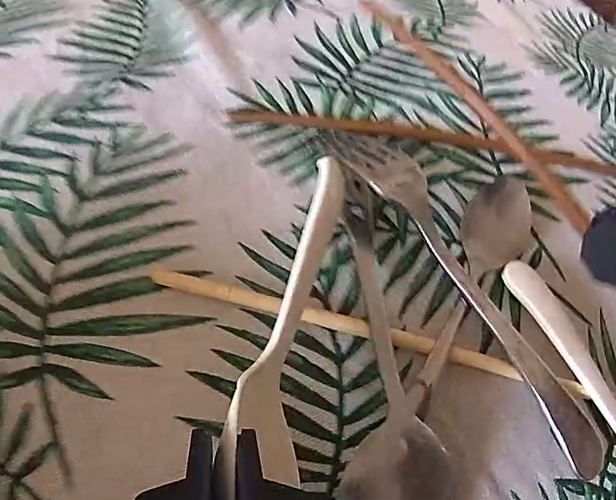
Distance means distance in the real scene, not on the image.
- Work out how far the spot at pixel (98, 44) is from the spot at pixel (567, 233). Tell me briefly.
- ~25.6 centimeters
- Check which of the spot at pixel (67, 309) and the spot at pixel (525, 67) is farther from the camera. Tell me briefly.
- The spot at pixel (525, 67) is deeper.
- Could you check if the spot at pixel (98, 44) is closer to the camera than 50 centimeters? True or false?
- true
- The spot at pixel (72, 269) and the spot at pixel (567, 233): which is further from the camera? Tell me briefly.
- My answer is the spot at pixel (567, 233).
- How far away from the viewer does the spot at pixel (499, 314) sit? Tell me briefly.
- About 18.5 centimeters from the camera.
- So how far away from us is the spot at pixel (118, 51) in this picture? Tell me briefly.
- Somewhere near 25.0 centimeters.
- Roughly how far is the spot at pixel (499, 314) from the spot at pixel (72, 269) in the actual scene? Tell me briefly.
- It's about 16.0 centimeters.
